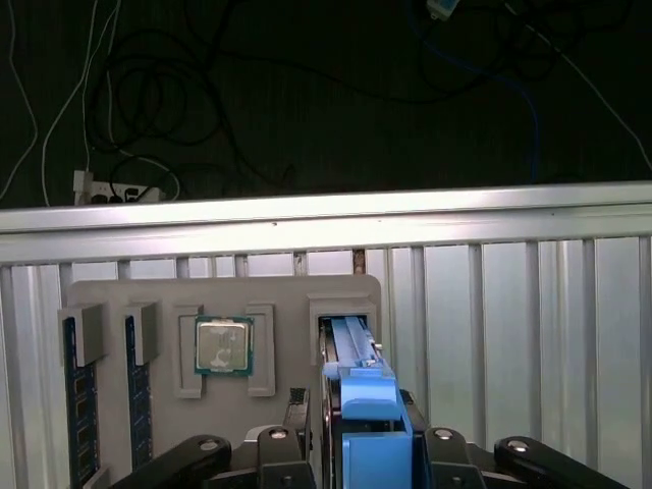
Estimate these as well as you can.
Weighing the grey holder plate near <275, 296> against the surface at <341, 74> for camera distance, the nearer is the grey holder plate near <275, 296>.
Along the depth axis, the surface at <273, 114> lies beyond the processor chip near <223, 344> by 837 millimetres.
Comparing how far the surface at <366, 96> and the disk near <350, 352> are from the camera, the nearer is the disk near <350, 352>.
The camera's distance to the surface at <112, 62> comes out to 1091 millimetres.
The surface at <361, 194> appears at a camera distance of 275 millimetres.
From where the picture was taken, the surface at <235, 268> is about 275 millimetres away.
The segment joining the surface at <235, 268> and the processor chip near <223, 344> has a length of 52 millimetres.
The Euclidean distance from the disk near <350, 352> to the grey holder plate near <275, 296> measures 107 millimetres.
